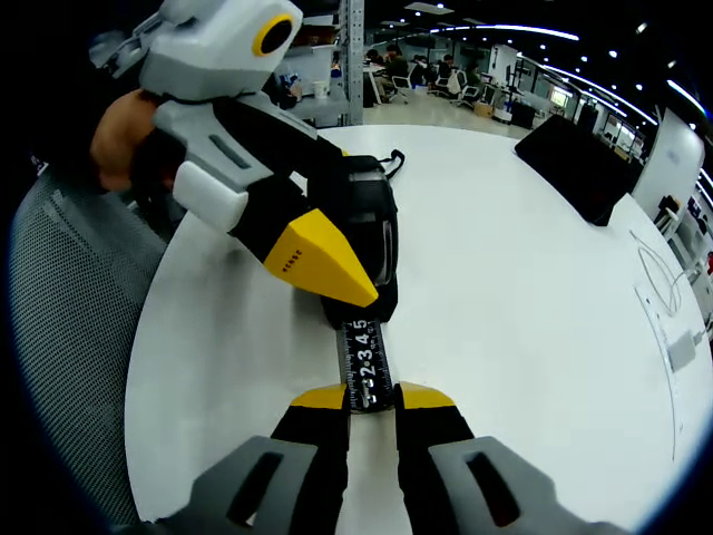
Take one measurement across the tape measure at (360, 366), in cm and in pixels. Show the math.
Real size ≈ 2.4 cm
Opposite edges: (341, 370), (386, 361)
Size in the image = √((386 − 341)² + (370 − 361)²) = 46 px
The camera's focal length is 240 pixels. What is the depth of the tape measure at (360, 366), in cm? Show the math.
Depth = focal length × real size / size in the image = 240 × 2.4 / 46 = 12.5 cm
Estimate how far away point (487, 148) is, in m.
0.354
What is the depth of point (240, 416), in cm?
11.0
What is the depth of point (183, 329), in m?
0.143
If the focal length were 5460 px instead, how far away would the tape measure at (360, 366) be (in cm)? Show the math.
Depth = focal length × real size / size in the image = 5460 × 2.4 / 46 = 284.9 cm
